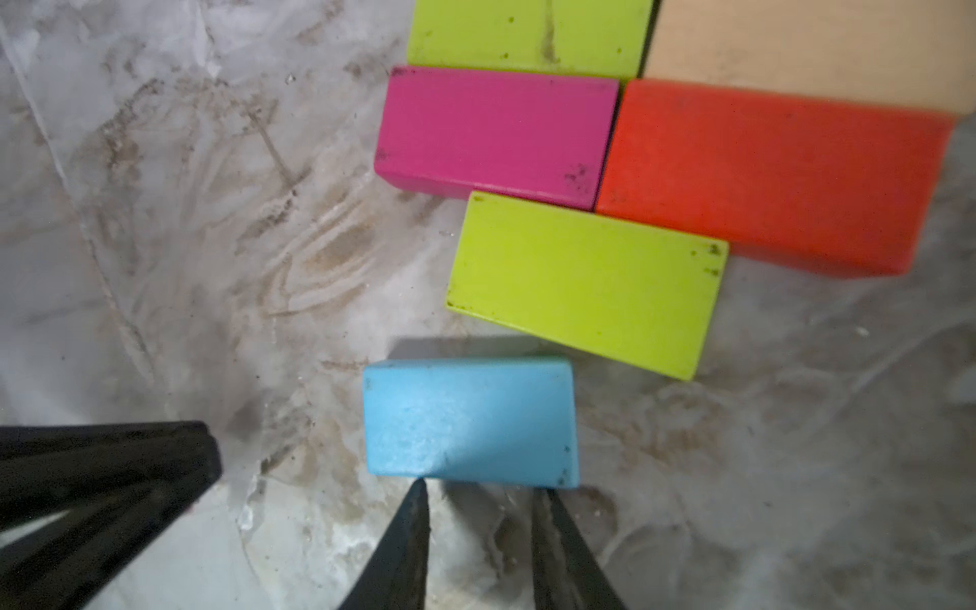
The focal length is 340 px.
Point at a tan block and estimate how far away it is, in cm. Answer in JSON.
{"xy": [886, 52], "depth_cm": 6.6}
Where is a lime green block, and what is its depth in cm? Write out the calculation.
Position in the image: (601, 284)
Edges: (457, 251), (711, 312)
Span in the image = sqrt((711 - 457)^2 + (312 - 251)^2) = 261 px
Physical span: about 5.9 cm
Depth = focal length * physical span / span in the image = 340 * 5.9 / 261 = 7.7 cm
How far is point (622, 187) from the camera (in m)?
0.078
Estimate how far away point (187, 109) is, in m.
0.132
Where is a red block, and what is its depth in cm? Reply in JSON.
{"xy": [804, 179], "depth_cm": 6.9}
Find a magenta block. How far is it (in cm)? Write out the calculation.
Position in the image: (496, 132)
Edges: (382, 125), (607, 145)
Span in the image = sqrt((607 - 382)^2 + (145 - 125)^2) = 226 px
Physical span: about 5.9 cm
Depth = focal length * physical span / span in the image = 340 * 5.9 / 226 = 8.9 cm
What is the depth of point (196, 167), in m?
0.131
